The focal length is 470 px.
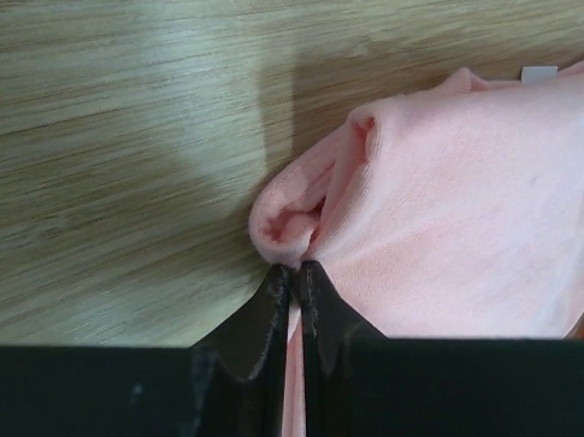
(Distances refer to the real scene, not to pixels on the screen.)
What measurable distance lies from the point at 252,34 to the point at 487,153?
88mm

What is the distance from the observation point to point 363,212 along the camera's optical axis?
0.133 m

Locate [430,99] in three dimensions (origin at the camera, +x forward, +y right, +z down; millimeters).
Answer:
(134, 40, -34)

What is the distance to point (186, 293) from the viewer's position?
0.136 meters

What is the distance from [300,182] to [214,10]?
0.053 m

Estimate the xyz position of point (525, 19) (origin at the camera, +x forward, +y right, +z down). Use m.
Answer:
(0.166, 0.085, -0.073)

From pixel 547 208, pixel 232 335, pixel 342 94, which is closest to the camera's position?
pixel 232 335

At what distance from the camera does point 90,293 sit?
0.384 ft

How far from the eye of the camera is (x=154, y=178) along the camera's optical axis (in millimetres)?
111

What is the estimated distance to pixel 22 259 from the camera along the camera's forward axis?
0.102 meters

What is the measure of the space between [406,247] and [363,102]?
0.053m

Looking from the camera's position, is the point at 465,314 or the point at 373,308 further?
the point at 465,314

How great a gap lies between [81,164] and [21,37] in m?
0.027

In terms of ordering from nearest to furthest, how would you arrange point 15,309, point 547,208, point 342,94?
point 15,309
point 342,94
point 547,208

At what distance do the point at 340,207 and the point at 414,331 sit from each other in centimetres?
8.0

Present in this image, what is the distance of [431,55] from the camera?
0.479 ft

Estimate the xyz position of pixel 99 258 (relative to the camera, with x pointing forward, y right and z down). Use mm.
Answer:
(113, -46, 9)

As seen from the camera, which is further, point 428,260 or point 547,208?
point 547,208

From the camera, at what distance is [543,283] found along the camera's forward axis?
0.818ft

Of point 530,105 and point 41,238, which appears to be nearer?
point 41,238

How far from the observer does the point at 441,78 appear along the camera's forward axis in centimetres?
15.5

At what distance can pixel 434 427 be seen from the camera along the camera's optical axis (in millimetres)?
30

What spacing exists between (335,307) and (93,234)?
5.7 centimetres
